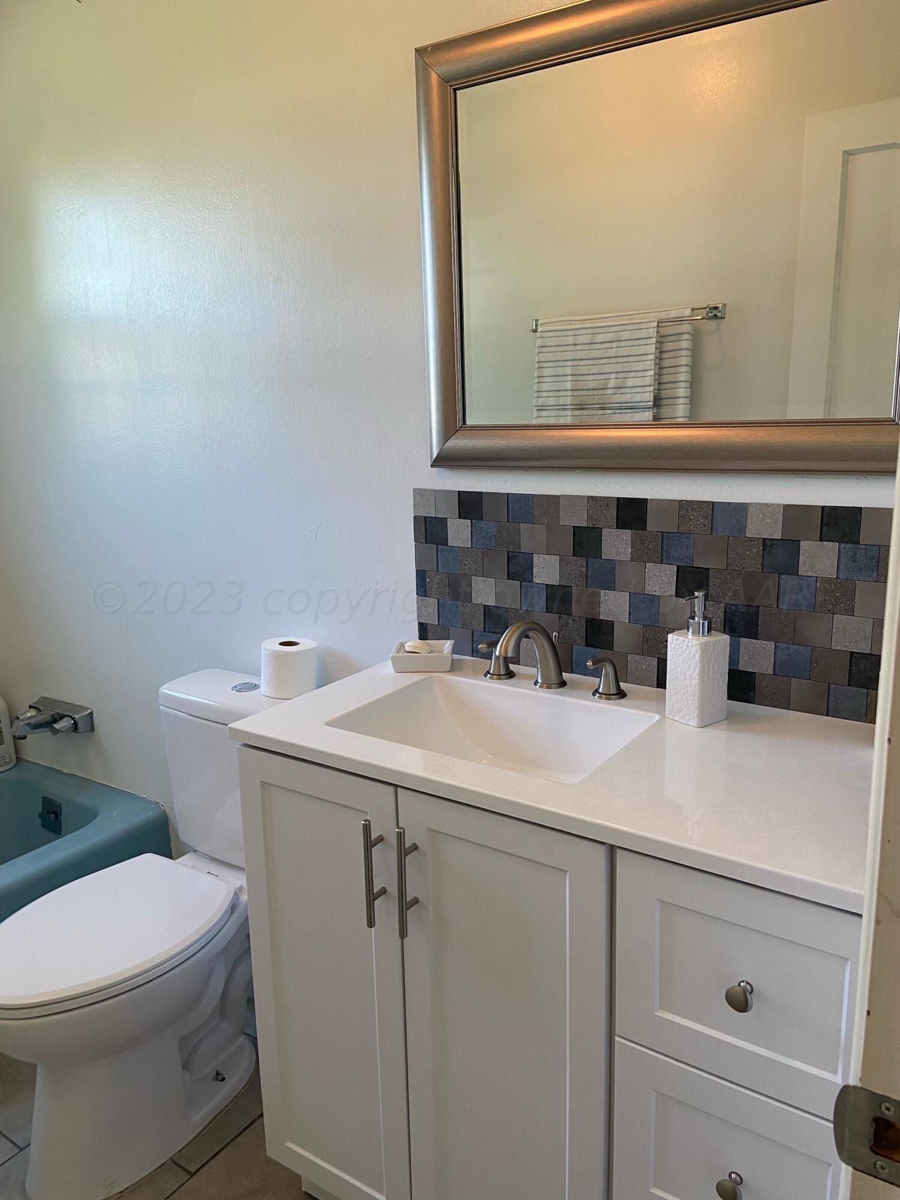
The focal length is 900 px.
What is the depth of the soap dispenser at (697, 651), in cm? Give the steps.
Edges: (700, 590), (694, 727)
Real size ≈ 20.3 cm
Size in the image = √((700 - 694)² + (727 - 590)²) = 137 px
Distance from the camera = focal length × real size / size in the image = 900 × 20.3 / 137 = 133.4 cm
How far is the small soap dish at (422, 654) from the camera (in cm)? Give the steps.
Edges: (390, 656), (452, 656)
Real size ≈ 11.0 cm
Size in the image = 452 - 390 = 62 px
Distance from the camera = focal length × real size / size in the image = 900 × 11.0 / 62 = 159.7 cm
